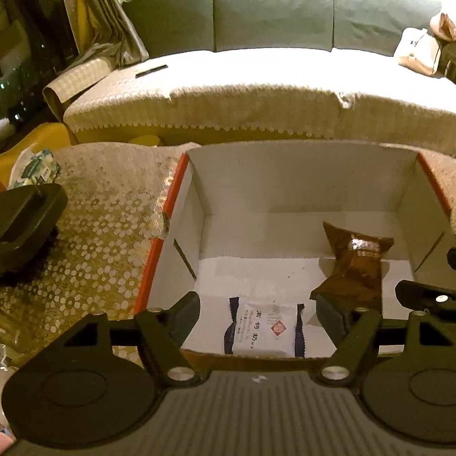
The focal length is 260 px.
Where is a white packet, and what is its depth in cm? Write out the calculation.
Location: (262, 330)
Edges: (229, 326), (302, 330)
Size in the image = √((302 - 229)² + (330 - 326)²) = 73 px
Actual size ≈ 7.4 cm
Depth = focal length · actual size / size in the image = 260 · 7.4 / 73 = 26.4 cm
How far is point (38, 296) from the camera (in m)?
0.296
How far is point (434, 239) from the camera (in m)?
0.236
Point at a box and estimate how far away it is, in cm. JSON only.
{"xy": [246, 209], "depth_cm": 34.9}
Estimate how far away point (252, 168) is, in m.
0.300
